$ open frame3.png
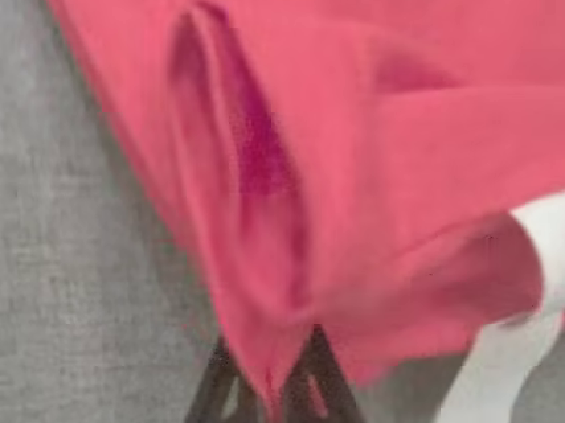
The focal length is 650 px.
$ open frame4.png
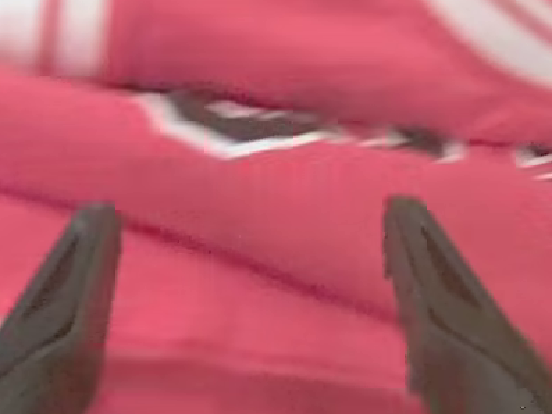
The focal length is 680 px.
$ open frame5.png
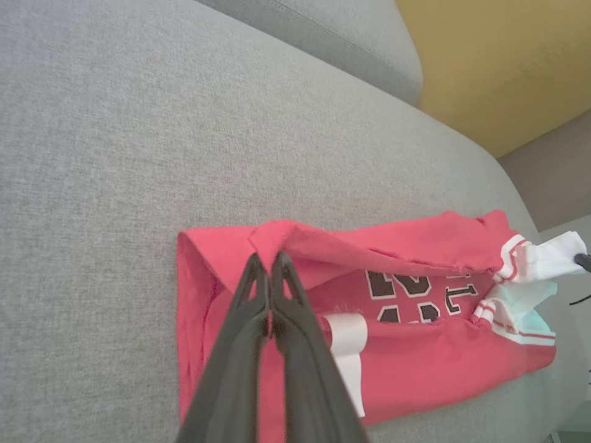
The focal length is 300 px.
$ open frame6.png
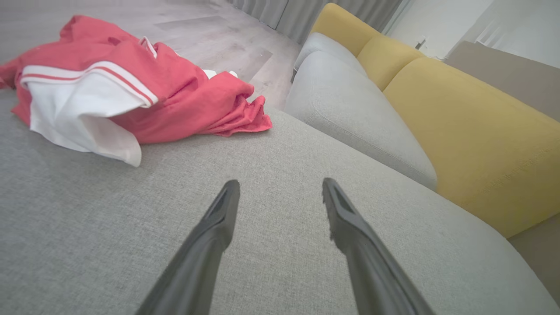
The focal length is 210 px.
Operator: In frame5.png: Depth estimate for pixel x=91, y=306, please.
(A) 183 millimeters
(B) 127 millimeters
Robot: B
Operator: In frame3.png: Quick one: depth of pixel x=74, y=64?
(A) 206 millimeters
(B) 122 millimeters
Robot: B
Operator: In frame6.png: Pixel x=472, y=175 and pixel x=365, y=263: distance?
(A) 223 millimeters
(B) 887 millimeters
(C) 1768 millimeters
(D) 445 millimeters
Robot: B
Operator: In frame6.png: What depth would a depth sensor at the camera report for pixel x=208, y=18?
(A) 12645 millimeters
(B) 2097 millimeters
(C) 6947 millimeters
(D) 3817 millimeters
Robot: B
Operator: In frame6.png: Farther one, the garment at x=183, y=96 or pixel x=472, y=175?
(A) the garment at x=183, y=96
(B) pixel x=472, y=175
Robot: B
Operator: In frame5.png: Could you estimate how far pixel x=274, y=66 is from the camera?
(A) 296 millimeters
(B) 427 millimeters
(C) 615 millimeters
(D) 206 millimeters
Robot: A
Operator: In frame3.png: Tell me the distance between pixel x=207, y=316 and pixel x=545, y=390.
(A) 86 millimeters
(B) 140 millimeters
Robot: A
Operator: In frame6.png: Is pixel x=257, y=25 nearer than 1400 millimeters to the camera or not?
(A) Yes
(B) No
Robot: B
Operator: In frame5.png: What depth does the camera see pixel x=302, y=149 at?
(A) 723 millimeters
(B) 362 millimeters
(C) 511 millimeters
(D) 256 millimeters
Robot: D
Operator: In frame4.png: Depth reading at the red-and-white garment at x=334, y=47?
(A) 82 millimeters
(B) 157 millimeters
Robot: B
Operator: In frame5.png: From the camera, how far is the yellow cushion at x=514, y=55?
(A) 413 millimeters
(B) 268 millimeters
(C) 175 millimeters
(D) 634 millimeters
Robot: D
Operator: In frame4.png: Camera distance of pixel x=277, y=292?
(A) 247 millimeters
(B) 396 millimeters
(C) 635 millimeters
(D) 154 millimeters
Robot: D
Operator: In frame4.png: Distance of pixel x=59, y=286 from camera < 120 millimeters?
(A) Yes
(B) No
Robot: A
